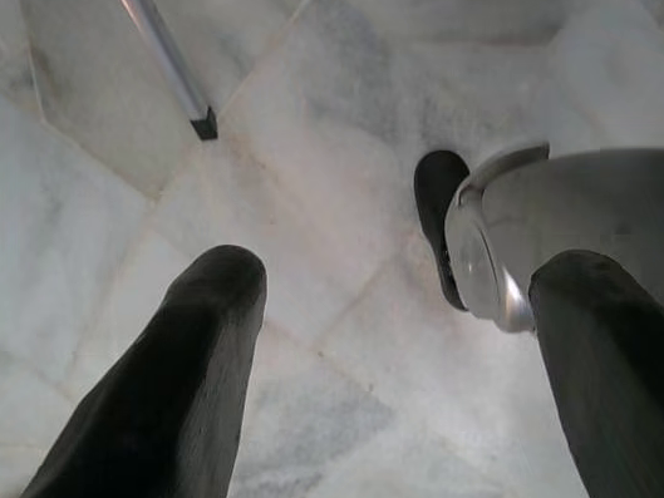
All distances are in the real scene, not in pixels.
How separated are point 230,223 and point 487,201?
1.242 feet

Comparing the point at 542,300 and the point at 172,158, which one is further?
the point at 172,158

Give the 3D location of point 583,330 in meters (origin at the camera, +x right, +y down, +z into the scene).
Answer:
(0.040, 0.013, 0.078)

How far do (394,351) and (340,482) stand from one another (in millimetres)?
172

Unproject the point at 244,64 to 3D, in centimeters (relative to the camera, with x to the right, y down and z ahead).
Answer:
(-9.1, -19.3, 53.7)

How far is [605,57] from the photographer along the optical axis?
506mm

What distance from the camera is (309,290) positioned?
0.572 meters

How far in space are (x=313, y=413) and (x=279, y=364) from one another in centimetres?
7.0

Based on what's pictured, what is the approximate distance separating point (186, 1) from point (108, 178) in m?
0.205

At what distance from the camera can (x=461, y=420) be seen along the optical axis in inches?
22.34

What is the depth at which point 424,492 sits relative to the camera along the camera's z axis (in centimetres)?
58.2

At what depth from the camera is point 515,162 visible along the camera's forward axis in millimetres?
251

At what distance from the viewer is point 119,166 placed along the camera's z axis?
567 millimetres

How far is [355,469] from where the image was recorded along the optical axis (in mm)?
588

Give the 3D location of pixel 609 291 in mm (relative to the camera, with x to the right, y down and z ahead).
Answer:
(44, 7, 78)

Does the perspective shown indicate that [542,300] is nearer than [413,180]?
Yes

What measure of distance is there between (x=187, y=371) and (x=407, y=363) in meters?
0.527

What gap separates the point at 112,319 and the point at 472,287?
0.465 metres

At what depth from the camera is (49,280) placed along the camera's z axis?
0.598 m

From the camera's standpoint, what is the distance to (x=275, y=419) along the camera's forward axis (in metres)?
0.591

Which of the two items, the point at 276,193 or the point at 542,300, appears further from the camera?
the point at 276,193
